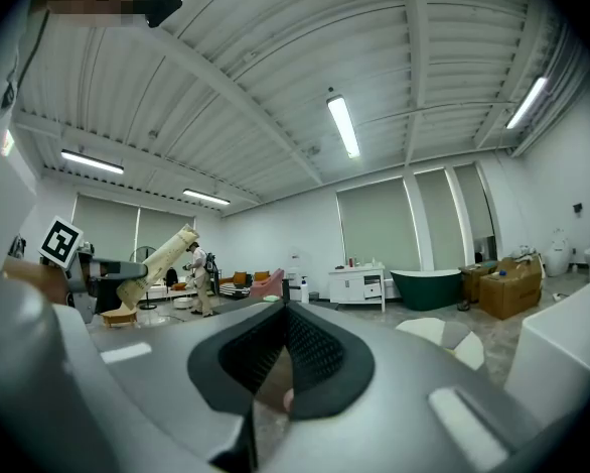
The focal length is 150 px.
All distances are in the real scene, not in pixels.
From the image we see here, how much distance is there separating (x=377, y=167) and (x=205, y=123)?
306.4cm

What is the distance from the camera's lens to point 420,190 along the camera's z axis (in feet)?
8.320

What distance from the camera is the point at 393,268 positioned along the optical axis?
2.708 metres

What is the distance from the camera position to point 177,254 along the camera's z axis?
0.249 m

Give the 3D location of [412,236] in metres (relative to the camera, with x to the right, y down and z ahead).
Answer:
(2.313, 0.021, 2.604)

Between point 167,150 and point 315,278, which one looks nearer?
point 167,150

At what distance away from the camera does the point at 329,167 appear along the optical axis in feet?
9.667

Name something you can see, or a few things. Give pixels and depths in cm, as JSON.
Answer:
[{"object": "tube", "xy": [158, 266], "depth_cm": 21.9}]

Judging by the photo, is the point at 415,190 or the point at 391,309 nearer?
the point at 391,309

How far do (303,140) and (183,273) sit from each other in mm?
4612

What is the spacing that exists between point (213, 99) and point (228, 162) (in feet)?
4.188

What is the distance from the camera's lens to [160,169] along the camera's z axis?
214.3 centimetres

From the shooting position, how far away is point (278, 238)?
12.881ft

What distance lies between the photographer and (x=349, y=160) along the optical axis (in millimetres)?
2734

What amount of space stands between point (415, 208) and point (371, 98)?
2174 millimetres

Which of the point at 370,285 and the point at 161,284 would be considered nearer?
the point at 370,285

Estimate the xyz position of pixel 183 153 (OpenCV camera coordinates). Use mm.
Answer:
(-1803, -1336, 1912)

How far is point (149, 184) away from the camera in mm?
2467
